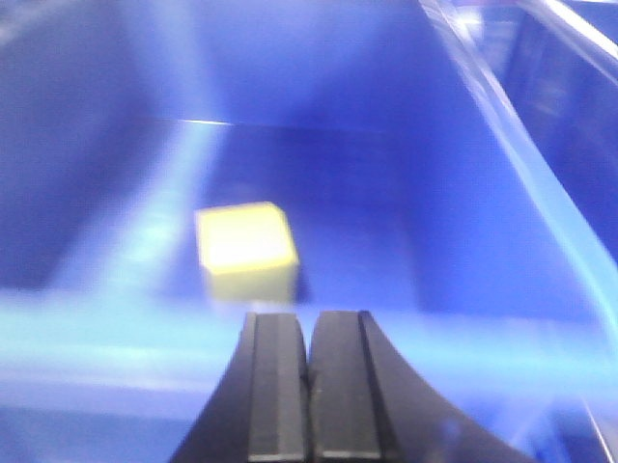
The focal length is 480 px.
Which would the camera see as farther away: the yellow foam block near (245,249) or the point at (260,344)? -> The yellow foam block near (245,249) sits farther back.
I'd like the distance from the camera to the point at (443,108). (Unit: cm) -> 39.2 centimetres.
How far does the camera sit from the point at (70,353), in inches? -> That's 7.0 inches.
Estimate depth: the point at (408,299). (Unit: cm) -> It's 38.0 centimetres away.
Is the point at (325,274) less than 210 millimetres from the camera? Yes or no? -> no
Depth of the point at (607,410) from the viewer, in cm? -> I'd say 17.6 centimetres.
